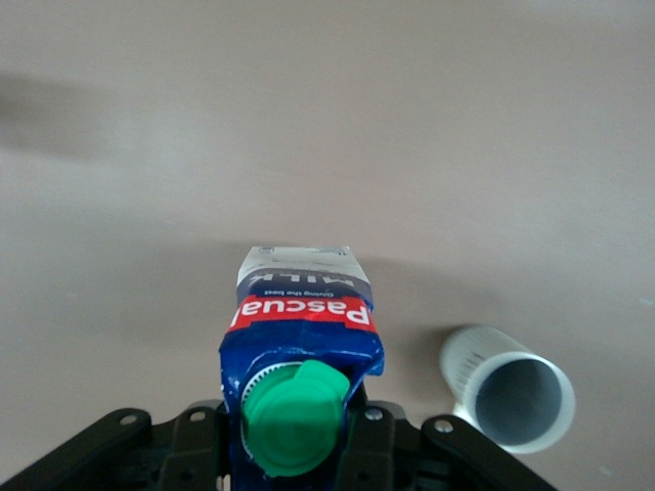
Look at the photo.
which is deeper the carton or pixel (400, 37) Pixel (400, 37)
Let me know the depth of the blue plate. There isn't a blue plate in this view.
